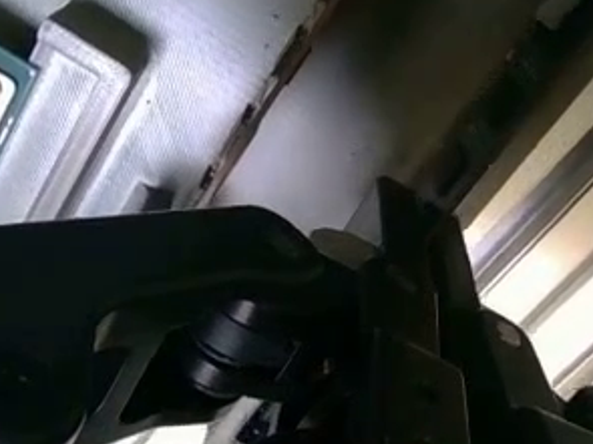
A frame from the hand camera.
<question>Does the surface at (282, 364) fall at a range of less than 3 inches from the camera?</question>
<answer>no</answer>
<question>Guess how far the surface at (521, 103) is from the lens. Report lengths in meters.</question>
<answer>About 0.152 meters.</answer>
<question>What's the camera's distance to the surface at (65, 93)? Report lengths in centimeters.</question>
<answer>It's about 15.1 centimeters away.</answer>
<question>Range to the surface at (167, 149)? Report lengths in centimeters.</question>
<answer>Depth: 16.2 centimeters.</answer>
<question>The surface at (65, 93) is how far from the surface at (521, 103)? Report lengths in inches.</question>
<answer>About 3.4 inches apart.</answer>
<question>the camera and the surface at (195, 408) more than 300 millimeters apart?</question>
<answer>no</answer>
